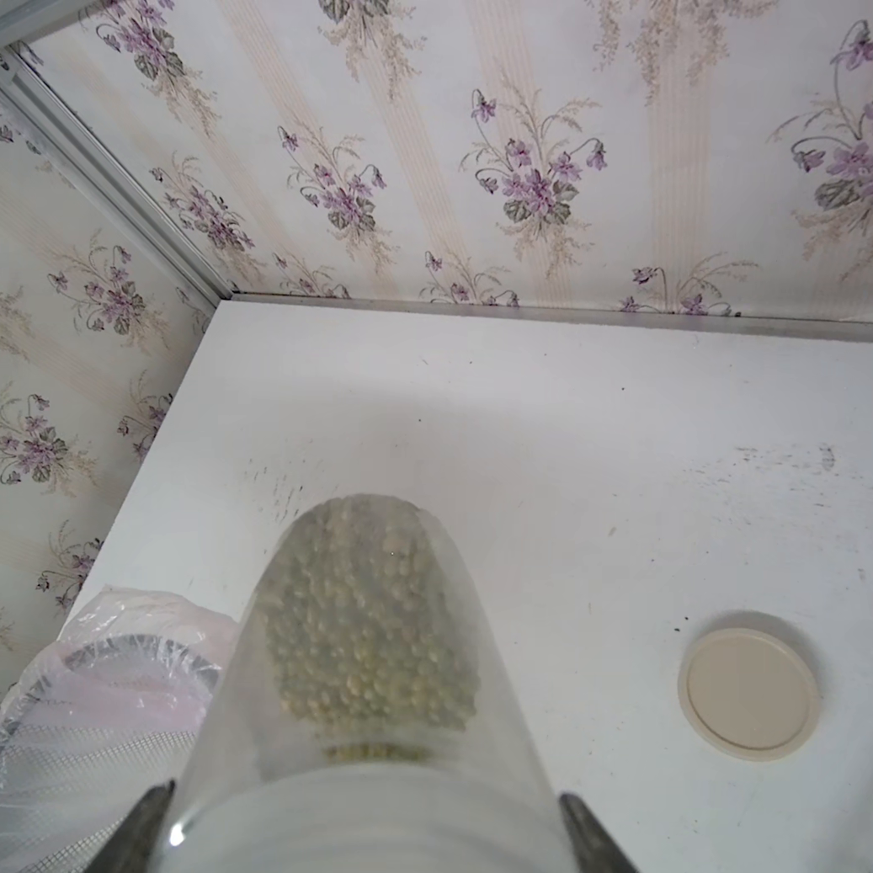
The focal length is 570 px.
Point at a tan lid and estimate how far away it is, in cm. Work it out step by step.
Location: (749, 692)
Edges: (721, 749), (776, 639)
Size in the image = √((776 − 721)² + (749 − 639)²) = 123 px
Actual size ≈ 8.0 cm
Depth = focal length × actual size / size in the image = 570 × 8.0 / 123 = 37.1 cm
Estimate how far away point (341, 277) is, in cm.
73.3
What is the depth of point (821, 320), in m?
0.48
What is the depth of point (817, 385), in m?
0.44
